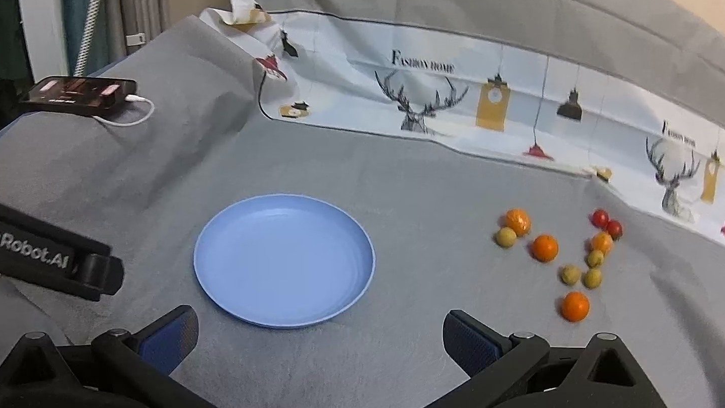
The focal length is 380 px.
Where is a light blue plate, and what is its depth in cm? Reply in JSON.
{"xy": [278, 260], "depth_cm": 42.1}
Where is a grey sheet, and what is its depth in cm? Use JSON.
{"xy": [144, 187], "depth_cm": 42.9}
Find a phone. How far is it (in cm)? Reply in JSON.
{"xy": [85, 96], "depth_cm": 36.9}
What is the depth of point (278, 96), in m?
0.711
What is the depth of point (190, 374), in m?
0.318
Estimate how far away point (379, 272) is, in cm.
42.5
